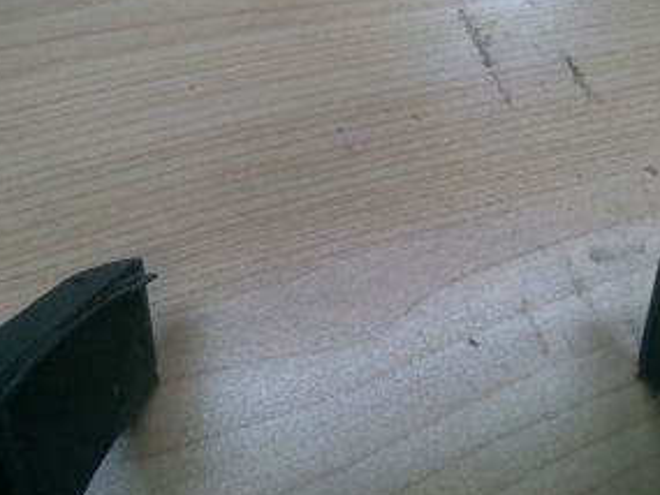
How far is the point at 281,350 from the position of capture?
0.112m

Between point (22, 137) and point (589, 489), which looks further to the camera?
point (22, 137)

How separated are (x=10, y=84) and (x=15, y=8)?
0.101 feet

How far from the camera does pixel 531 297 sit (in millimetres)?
116

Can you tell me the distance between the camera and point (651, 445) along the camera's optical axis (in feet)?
0.333

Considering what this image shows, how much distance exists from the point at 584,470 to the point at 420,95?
0.102 m

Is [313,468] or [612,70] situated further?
[612,70]

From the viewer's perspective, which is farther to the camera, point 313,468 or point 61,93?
point 61,93

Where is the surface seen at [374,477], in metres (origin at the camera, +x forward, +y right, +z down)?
(0.101, 0.009, 0.047)

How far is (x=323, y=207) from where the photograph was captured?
0.415 ft

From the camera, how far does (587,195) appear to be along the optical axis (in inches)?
5.01

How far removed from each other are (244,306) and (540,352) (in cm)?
6.8

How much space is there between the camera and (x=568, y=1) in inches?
6.33

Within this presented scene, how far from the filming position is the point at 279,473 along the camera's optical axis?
102 mm

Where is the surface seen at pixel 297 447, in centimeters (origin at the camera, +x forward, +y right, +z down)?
(10.4, -0.7, 4.1)

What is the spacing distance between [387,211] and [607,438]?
0.069 m

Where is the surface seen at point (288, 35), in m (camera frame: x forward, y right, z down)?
(0.153, -0.013, -0.065)

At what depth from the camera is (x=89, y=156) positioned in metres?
0.135

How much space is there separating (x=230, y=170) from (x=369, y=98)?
4.5 cm

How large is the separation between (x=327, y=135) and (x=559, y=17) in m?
0.088

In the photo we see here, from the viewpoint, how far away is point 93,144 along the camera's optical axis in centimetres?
13.6
